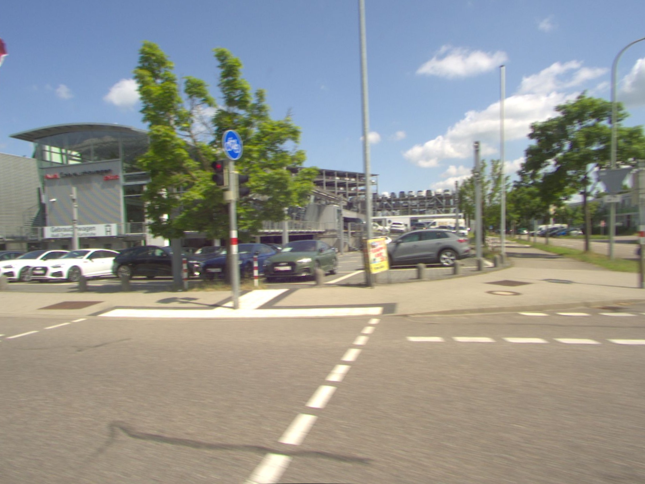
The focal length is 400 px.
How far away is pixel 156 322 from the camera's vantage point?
7439 millimetres

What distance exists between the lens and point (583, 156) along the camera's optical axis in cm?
1932

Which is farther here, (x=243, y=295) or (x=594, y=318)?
(x=243, y=295)

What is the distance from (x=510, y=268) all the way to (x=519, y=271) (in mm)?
916

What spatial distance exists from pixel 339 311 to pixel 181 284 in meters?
7.49

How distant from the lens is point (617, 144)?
18518 mm

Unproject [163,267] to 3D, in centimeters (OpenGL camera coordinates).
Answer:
(-670, -103, -1630)

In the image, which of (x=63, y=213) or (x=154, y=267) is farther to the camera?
(x=63, y=213)

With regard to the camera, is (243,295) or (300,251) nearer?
(243,295)

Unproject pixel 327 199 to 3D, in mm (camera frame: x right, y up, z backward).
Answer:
(598, 5689, -56131)

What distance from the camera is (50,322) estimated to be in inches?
301

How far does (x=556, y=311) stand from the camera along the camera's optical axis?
816cm

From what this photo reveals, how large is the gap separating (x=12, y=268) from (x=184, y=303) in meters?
12.2

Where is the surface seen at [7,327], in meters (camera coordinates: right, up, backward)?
(-5.99, -1.57, -7.23)

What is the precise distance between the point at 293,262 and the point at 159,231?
4214 mm

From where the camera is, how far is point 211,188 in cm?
1020

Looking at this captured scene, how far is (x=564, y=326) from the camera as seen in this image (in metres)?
6.70

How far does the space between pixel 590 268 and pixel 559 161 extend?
9.76 metres

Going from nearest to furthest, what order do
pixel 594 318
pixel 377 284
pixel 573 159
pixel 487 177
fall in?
pixel 594 318 → pixel 377 284 → pixel 573 159 → pixel 487 177

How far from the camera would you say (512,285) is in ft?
37.5

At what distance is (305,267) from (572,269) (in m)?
10.4

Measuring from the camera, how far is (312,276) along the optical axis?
13110 mm

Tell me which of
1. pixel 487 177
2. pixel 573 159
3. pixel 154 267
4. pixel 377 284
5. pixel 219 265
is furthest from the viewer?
pixel 487 177
